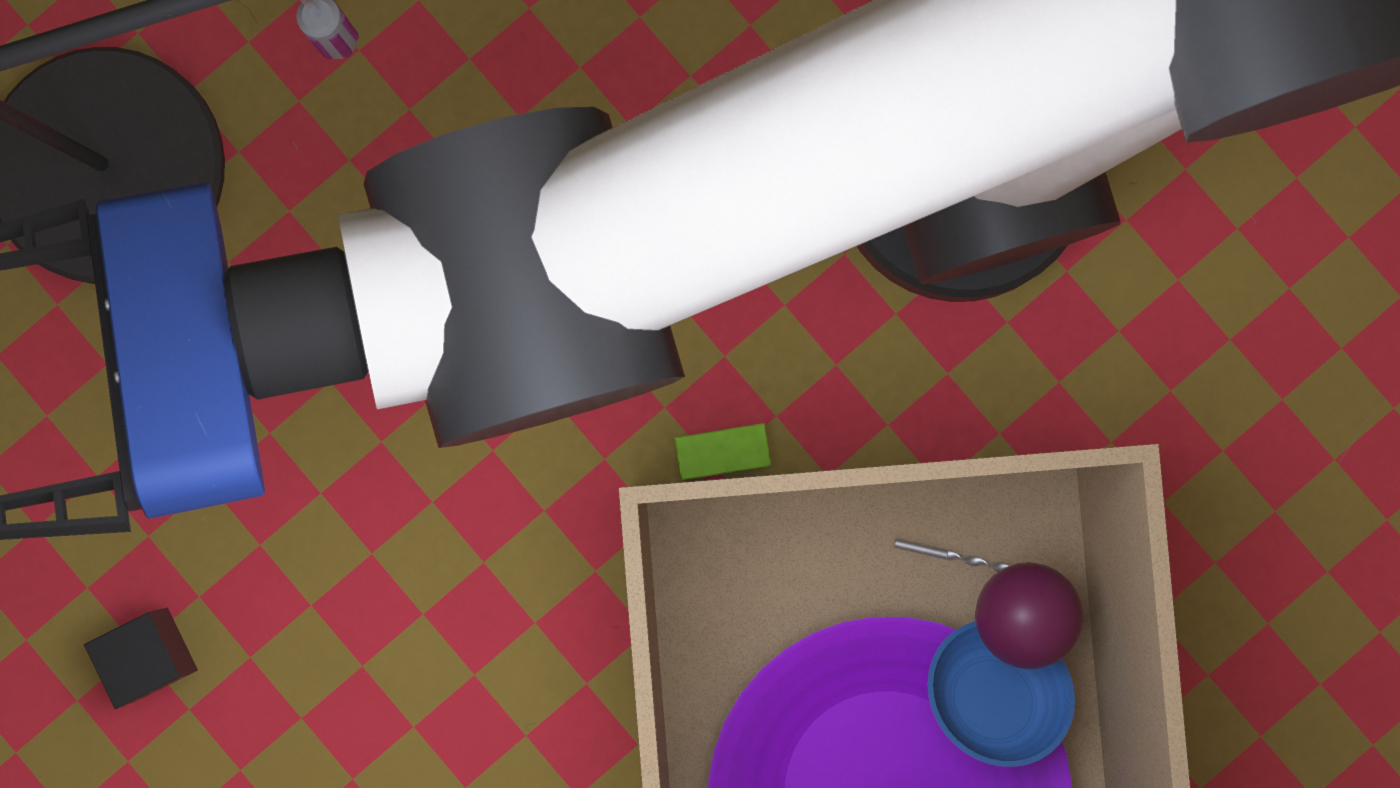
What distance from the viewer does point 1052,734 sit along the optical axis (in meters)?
1.05

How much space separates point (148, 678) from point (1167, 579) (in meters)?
0.54

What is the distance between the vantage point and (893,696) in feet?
3.60

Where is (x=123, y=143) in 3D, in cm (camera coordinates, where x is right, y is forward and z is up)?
(-32.5, 110.6, 14.1)

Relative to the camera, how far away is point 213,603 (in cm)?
110.8

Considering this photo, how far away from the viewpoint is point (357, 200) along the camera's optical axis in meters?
1.12

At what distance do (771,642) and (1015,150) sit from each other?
1.548ft

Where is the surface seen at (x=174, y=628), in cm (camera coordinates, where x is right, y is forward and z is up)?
(-29.5, 110.0, -13.2)

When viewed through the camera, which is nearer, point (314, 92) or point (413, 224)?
point (413, 224)

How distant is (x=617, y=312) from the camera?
77.3 centimetres

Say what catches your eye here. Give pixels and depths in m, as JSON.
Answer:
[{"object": "ball", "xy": [1029, 615], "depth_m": 1.017}, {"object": "bowl", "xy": [998, 702], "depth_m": 1.068}]

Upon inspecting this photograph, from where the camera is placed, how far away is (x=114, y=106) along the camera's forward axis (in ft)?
3.63

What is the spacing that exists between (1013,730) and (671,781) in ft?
0.63

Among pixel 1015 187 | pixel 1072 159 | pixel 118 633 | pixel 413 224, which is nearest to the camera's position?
pixel 413 224

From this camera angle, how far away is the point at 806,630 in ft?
3.62

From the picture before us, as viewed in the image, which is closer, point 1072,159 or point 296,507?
point 1072,159

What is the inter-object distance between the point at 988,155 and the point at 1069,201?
0.873 feet

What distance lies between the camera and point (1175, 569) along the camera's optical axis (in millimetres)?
1109
